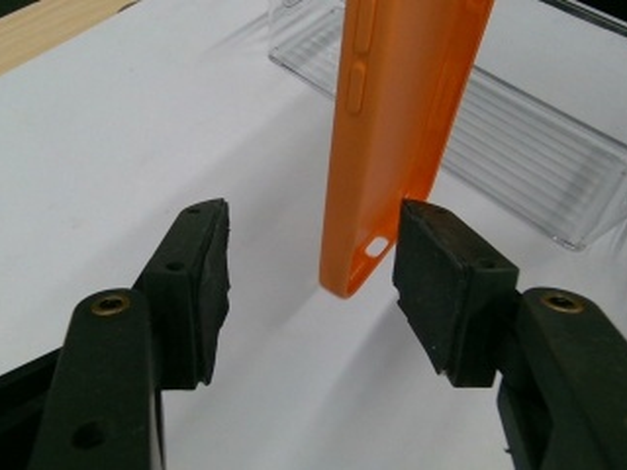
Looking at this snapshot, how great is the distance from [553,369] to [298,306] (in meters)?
0.166

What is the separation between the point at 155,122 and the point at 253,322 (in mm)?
154

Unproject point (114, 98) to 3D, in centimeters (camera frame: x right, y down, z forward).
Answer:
(-13.8, -9.4, 28.4)

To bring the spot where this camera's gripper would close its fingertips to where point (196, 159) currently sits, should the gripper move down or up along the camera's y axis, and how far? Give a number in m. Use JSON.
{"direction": "up", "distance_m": 0.054}

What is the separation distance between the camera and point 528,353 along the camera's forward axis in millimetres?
72

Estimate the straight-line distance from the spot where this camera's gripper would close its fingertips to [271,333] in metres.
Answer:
0.112

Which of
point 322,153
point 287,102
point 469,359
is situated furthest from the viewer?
point 287,102

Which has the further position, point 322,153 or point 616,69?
point 616,69

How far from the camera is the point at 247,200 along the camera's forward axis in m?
0.253

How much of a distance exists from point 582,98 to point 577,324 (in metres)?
0.330

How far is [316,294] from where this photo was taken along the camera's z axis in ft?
0.746

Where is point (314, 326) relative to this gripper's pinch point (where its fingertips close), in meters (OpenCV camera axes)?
(-0.003, 0.040, 0.105)

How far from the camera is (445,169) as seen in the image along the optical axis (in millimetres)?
282

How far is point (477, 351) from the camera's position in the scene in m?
0.085

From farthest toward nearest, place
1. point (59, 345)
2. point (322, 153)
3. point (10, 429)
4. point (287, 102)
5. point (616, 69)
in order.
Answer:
point (616, 69) > point (287, 102) > point (322, 153) > point (59, 345) > point (10, 429)

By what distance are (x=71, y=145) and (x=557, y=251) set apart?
30.5cm

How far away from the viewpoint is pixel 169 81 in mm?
298

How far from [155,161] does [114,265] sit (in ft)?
0.242

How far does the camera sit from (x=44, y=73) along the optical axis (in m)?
0.290

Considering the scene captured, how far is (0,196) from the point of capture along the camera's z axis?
0.236 meters

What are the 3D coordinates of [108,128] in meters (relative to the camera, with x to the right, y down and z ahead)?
(-0.135, -0.071, 0.270)

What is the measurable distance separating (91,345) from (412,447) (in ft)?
0.571

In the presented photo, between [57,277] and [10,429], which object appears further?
[57,277]

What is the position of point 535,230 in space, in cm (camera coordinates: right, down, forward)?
(13.4, -0.3, 26.5)

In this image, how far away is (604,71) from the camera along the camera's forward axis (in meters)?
0.353

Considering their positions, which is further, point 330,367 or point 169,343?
point 330,367

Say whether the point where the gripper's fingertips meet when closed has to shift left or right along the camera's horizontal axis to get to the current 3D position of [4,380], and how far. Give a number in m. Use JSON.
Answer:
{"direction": "left", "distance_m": 0.051}
